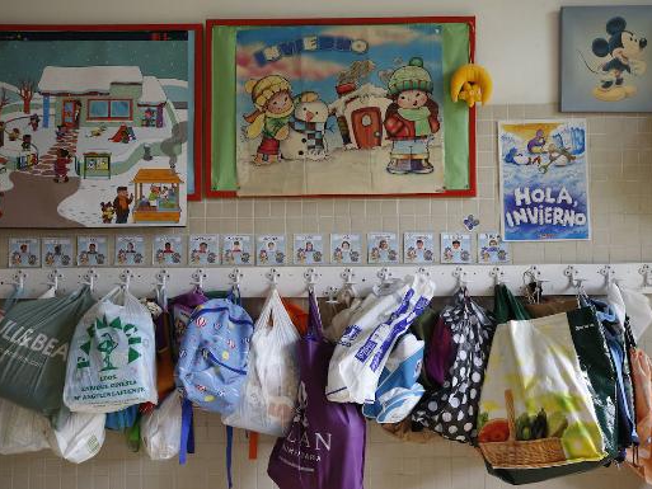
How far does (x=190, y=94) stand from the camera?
200cm

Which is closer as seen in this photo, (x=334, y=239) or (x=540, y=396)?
(x=540, y=396)

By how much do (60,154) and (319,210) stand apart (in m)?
0.87

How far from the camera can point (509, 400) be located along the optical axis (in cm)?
175

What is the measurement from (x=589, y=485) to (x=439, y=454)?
50 centimetres

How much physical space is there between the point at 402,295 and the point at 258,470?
2.51 ft

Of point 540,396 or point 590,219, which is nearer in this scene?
point 540,396

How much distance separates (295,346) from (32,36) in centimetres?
134

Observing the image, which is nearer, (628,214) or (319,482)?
(319,482)

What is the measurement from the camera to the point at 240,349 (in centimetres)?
180

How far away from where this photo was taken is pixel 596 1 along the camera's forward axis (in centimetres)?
205

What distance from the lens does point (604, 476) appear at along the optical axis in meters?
2.01

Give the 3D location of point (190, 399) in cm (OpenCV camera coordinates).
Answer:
(-39, 44, 172)

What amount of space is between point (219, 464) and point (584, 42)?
1.84 meters

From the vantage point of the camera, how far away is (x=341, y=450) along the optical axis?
1.73 m

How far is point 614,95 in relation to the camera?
2031 mm

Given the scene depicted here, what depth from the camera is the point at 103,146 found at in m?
1.98

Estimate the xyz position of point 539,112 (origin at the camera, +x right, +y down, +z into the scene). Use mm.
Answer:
(709, -439, 2035)

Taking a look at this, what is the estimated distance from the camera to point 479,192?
6.66ft

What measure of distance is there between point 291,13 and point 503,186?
2.99ft

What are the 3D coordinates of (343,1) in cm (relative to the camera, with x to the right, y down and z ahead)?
(6, -81, 204)
